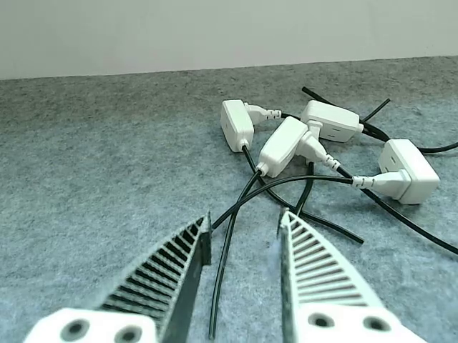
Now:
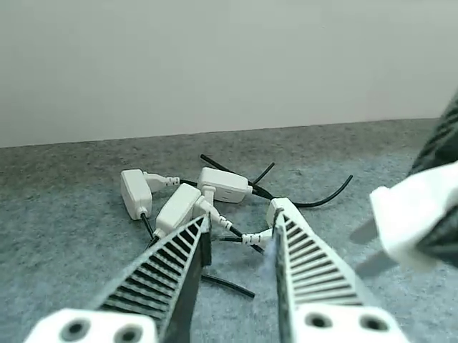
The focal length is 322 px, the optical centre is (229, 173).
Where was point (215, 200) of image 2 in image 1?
[320, 138]
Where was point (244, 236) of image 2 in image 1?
[355, 178]
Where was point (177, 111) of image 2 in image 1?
[279, 37]
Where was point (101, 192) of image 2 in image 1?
[202, 122]
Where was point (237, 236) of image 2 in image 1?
[345, 177]
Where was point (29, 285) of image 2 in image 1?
[143, 204]
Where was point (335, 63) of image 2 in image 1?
out of view
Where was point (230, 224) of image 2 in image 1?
[337, 164]
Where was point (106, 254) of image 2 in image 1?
[209, 183]
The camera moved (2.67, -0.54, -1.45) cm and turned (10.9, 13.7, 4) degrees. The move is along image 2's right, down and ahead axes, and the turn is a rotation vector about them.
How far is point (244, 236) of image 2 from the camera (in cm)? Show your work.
Same point in image 1: (355, 178)
Lens distortion: small
Without the rotation = (355, 178) rotated by (-10.9, -13.7, -4) degrees = (276, 232)
Disparity in x = 276 − 244 = 32 px
Pixels from centre = 276 − 229 = 47 px
Depth = (focal length × move right − pixels from centre × move ahead) / disparity = (322 × 2.67 − 47 × (-1.45)) / 32 = (859.74 − (-68.15)) / 32 = 927.89 / 32 = 29.0 cm
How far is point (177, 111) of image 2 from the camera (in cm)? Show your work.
Same point in image 1: (279, 37)
Lens distortion: small
Without the rotation = (279, 37) rotated by (-10.9, -13.7, -4) degrees = (194, 105)
Disparity in x = 194 − 177 = 17 px
Pixels from centre = 194 − 229 = -35 px
Depth = (focal length × move right − pixels from centre × move ahead) / disparity = (322 × 2.67 − (-35) × (-1.45)) / 17 = (859.74 − 50.75) / 17 = 808.99 / 17 = 47.6 cm
